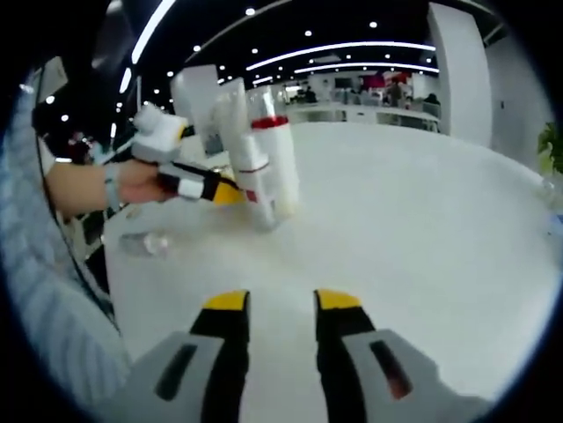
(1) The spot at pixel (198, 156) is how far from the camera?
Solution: 207.2 cm
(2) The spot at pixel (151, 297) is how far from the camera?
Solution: 16.1 cm
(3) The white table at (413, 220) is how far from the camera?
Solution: 19.9 cm
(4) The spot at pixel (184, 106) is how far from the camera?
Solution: 335.5 cm
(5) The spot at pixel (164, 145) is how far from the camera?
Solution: 19.0 cm
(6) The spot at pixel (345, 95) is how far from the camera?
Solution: 369.1 cm
